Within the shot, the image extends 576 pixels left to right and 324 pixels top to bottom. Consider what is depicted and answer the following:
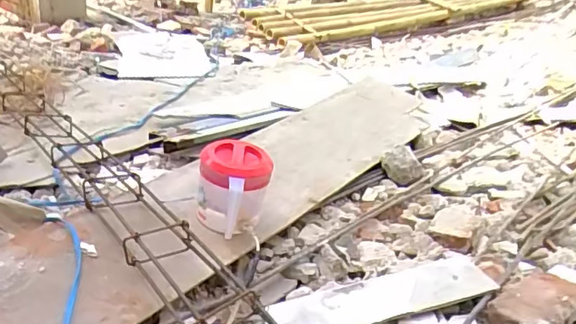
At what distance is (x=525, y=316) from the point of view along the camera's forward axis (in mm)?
893

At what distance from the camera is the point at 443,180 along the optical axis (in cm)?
141.1

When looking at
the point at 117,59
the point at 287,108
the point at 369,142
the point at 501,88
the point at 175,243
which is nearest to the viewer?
the point at 175,243

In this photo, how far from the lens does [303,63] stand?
2.232 meters

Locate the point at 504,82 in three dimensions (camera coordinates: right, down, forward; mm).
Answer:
(955, -350, 2491)

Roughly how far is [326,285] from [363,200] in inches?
14.74

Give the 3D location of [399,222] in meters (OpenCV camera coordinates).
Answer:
(0.247, 0.137, 1.218)

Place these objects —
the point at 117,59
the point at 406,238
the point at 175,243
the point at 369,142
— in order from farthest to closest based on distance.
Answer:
the point at 117,59 > the point at 369,142 > the point at 406,238 > the point at 175,243

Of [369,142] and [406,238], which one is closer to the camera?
[406,238]

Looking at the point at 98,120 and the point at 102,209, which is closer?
the point at 102,209

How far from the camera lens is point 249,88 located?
6.145ft

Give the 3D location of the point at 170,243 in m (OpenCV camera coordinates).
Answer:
(-0.204, 0.141, 0.896)

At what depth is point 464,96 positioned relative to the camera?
7.360 feet

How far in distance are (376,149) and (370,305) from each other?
57.8 centimetres

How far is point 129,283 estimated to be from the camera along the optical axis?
2.725 feet

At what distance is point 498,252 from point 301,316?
1.636 feet

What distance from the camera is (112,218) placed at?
95.3cm

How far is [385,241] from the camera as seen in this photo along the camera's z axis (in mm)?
1144

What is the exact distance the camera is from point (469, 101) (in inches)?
85.79

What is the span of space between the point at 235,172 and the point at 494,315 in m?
0.499

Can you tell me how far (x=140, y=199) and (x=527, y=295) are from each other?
2.353 ft

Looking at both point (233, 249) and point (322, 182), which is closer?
point (233, 249)

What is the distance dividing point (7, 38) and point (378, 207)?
1832 millimetres
